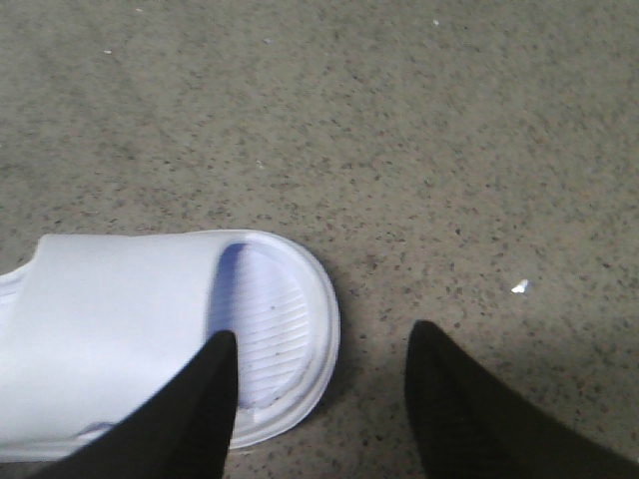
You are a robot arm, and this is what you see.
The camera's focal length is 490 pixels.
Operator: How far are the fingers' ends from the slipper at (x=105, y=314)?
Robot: Around 111 millimetres.
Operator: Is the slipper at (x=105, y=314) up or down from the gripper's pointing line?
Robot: Down.
